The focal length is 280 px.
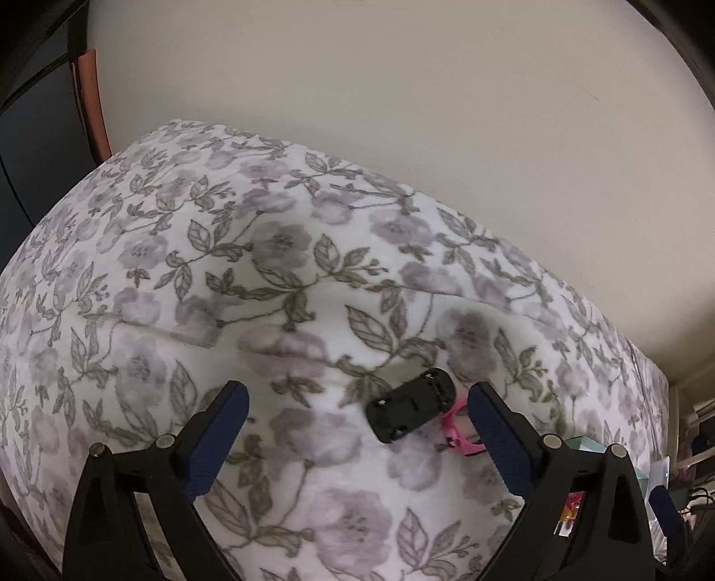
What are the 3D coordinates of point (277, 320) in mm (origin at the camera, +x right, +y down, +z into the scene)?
(-67, 11, 227)

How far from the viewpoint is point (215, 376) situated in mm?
191

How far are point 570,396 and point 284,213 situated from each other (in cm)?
39.0

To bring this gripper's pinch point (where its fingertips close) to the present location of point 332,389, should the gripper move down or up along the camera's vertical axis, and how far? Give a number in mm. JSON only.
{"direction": "down", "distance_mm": 26}

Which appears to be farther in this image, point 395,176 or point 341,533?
point 395,176

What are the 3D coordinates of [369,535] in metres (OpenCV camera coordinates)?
(0.010, 0.167, 0.150)

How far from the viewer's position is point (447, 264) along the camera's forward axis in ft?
0.955

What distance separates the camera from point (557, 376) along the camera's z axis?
0.239 m

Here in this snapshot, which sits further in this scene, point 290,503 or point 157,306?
point 157,306

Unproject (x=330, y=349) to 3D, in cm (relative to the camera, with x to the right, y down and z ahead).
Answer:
(-2.1, 3.4, 22.2)

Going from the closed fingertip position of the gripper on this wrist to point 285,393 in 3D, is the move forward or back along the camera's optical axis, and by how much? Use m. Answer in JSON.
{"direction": "forward", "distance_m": 0.062}

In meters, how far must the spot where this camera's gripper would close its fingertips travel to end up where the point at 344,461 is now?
0.092

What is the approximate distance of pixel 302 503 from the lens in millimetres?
157

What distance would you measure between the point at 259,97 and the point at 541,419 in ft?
1.981

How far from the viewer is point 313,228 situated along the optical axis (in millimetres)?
287

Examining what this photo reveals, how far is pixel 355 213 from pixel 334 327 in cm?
14.8

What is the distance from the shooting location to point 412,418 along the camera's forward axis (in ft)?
0.589

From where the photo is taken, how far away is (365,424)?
195mm

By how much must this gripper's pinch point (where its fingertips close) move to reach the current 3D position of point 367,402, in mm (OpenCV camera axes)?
(9, 38, 70)

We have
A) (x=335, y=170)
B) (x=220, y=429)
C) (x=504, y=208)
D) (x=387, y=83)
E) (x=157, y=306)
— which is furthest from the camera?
(x=335, y=170)

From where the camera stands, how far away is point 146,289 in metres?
0.217

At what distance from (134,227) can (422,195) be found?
1.272 ft

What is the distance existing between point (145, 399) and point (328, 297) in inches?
7.42

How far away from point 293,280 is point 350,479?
0.177 metres

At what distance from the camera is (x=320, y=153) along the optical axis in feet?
1.217

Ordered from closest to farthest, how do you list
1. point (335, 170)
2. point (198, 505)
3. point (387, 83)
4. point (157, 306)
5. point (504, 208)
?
1. point (198, 505)
2. point (157, 306)
3. point (387, 83)
4. point (504, 208)
5. point (335, 170)

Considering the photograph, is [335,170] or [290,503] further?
[335,170]
